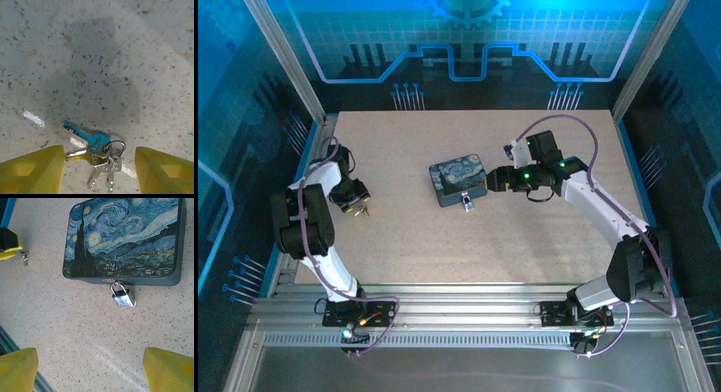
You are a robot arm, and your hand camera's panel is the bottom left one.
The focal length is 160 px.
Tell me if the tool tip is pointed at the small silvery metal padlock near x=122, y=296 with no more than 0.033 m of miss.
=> No.
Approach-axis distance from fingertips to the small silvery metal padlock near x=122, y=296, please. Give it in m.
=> 0.158 m.
